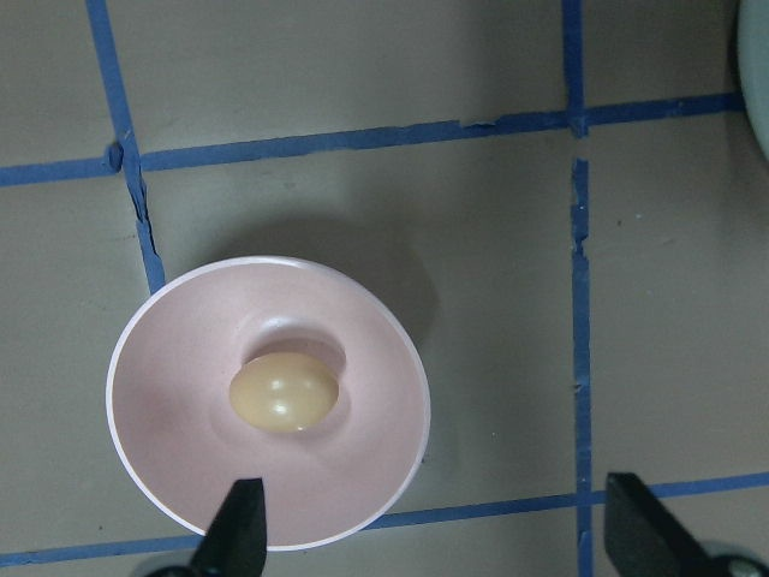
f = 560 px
how far apart the pink bowl at 332,475 and the egg at 281,391
Tell me briefly.
approx 5.7cm
need width of the egg
Tell me briefly.
About 4.1cm.
Whats the length of the egg
Tell me briefly.
It's about 5.8cm long.
